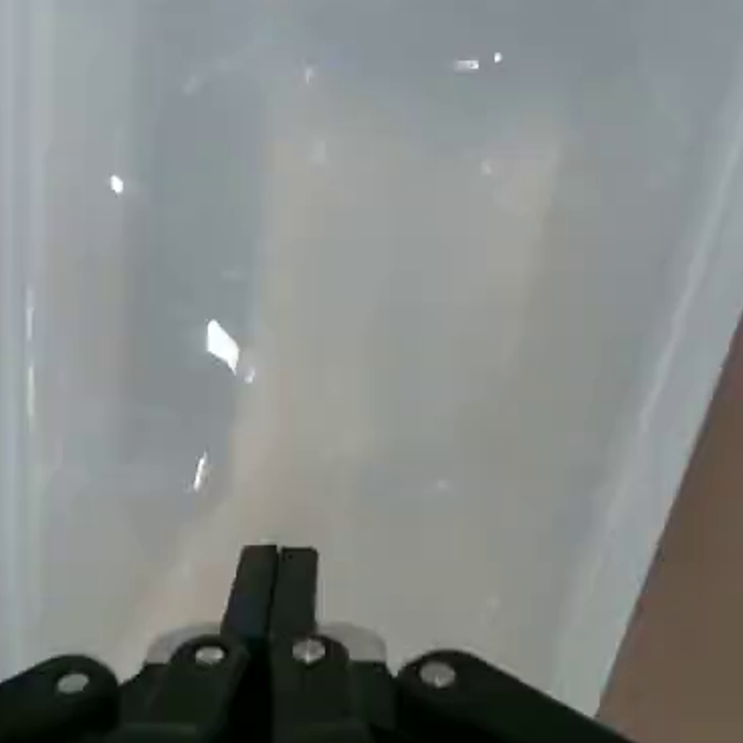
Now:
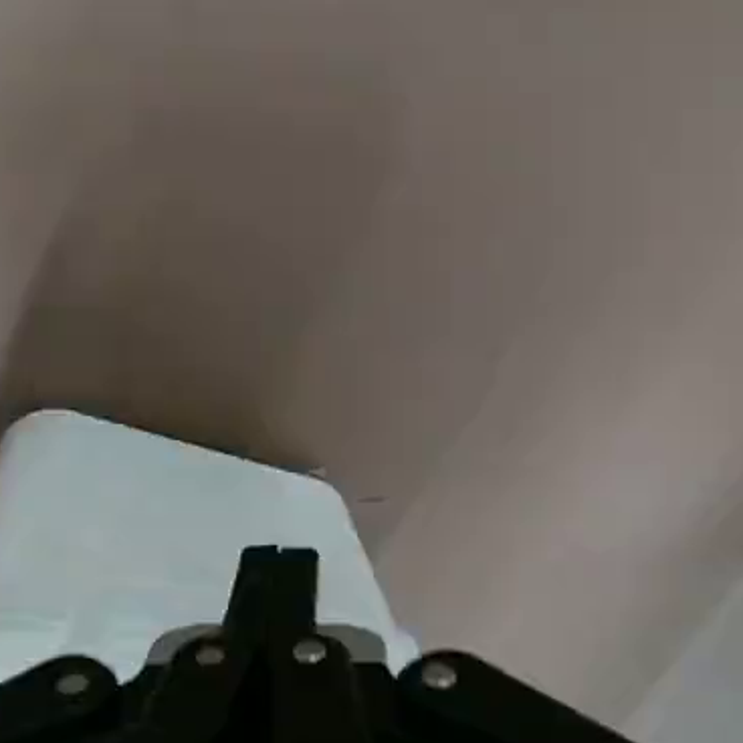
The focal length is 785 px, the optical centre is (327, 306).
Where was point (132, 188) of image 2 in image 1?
out of view
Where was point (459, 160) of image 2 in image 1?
out of view
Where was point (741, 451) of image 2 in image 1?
out of view
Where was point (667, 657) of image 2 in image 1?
out of view
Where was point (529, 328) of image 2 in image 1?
out of view
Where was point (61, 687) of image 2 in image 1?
on the gripper
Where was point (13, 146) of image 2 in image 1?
out of view
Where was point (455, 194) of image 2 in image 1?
out of view
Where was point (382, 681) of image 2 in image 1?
on the gripper
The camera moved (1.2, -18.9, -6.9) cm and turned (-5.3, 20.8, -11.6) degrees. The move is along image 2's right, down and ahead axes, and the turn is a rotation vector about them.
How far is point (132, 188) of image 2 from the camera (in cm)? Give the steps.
Same point in image 1: out of view, so can't triangulate
Depth ≈ 24.9 cm
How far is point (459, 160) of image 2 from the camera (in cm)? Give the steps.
Same point in image 1: out of view, so can't triangulate
Depth ≈ 26.7 cm
